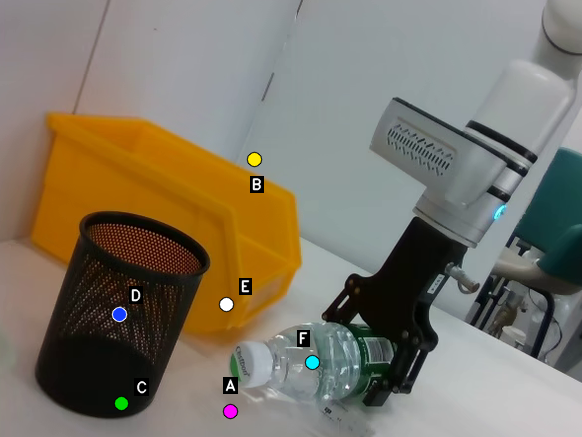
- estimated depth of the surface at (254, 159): 92 cm
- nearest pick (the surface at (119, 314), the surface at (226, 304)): The surface at (119, 314)
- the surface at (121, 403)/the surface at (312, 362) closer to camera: The surface at (121, 403)
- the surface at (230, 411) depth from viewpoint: 42 cm
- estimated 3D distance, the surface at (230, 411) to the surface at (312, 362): 7 cm
